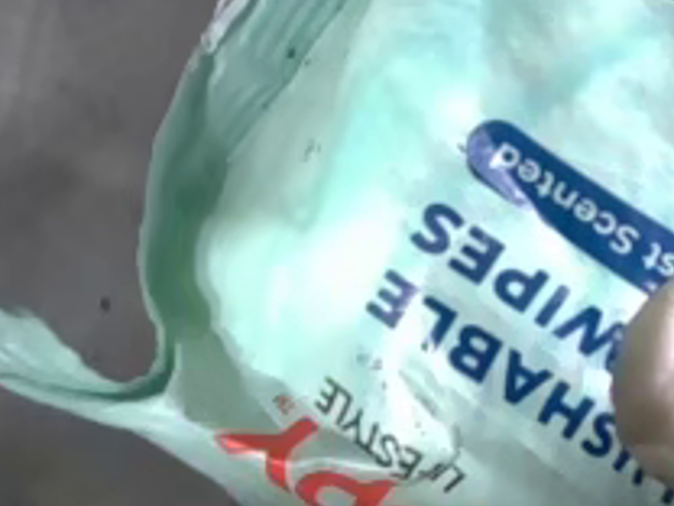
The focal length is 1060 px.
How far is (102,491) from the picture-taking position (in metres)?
0.122

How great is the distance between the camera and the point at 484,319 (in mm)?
80

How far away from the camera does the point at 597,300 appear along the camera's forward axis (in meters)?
0.079

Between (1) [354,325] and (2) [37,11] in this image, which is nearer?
(1) [354,325]

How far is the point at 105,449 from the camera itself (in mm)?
121

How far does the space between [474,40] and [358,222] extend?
0.056 ft

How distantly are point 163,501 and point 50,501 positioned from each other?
0.041ft

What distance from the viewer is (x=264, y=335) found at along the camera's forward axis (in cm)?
8.6

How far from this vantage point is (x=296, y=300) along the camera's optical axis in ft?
0.277

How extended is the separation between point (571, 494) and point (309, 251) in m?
0.028

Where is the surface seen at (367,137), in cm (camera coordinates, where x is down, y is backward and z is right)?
(-0.9, -8.4, 0.3)

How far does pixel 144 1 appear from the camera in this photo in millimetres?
109

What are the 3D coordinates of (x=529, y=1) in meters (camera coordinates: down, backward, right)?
(-0.020, -0.083, 0.016)

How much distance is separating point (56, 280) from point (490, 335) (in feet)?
0.180

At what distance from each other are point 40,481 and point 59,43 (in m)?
0.047

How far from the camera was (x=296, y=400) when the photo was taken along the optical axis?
84 mm

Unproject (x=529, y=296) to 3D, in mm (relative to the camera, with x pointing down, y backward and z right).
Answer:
(3, -80, 15)

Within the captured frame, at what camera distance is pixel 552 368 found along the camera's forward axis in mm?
80

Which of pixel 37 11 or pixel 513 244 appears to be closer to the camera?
pixel 513 244

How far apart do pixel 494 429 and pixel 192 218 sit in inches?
1.21
